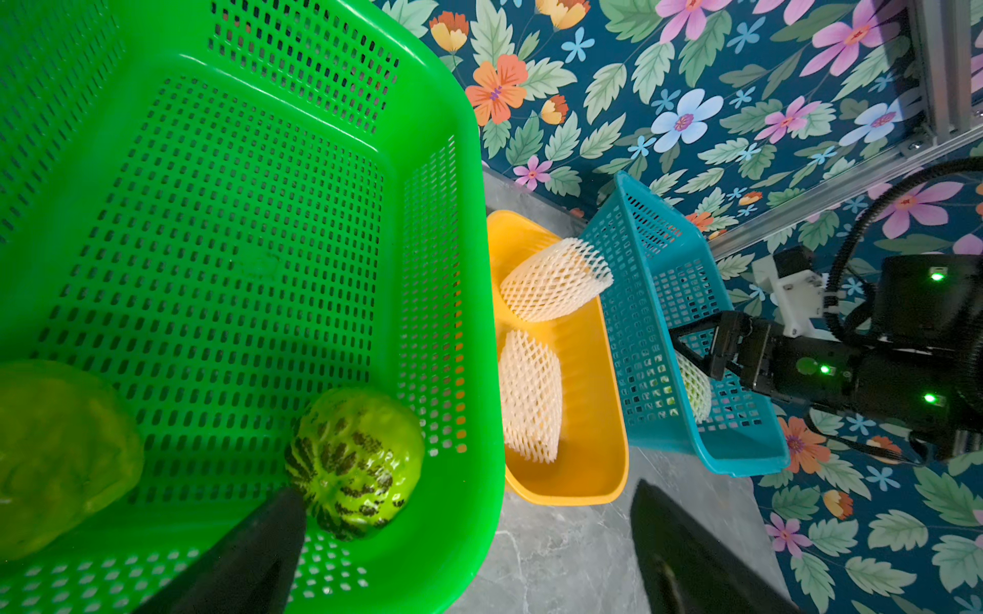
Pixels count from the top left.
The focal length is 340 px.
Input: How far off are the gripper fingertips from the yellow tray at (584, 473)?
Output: 0.258 meters
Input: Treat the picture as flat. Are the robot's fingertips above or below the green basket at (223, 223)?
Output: Below
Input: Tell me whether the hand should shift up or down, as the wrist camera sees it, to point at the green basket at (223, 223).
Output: Up
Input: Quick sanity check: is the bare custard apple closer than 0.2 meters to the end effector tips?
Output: Yes
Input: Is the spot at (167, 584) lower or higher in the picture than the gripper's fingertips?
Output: Lower
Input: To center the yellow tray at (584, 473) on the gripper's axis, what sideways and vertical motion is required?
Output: 0.101 meters right / 0.180 meters down
